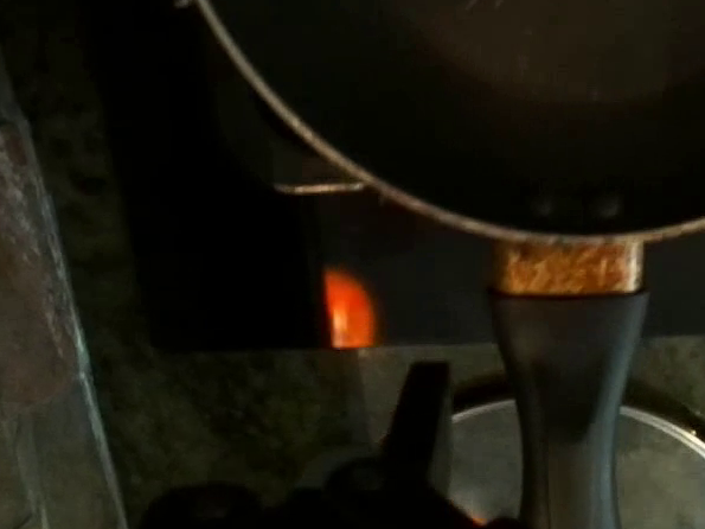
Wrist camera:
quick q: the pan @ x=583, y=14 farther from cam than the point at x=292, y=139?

No.

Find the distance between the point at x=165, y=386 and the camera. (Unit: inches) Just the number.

14.6

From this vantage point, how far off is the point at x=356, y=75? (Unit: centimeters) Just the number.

23.7

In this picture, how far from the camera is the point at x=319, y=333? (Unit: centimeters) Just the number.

34.3

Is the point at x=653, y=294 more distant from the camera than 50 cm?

No.

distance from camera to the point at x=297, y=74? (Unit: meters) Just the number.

0.226

